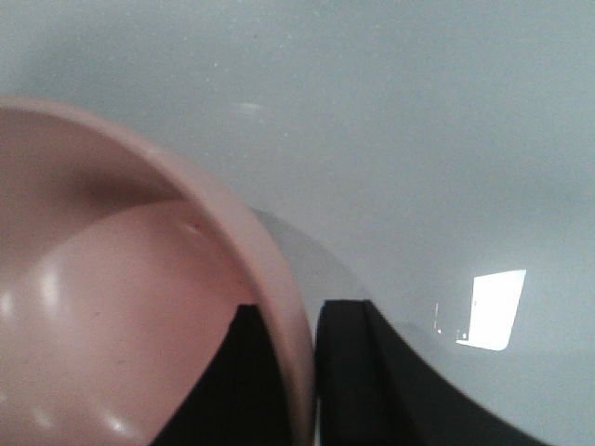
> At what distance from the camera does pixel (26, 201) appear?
13.7 centimeters
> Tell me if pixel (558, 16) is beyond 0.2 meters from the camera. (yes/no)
no
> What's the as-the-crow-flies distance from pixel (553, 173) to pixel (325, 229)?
7.3 centimeters
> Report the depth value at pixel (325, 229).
15.9 centimeters
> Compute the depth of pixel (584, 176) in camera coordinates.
13.9 centimeters
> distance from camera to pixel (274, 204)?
16.2 centimeters
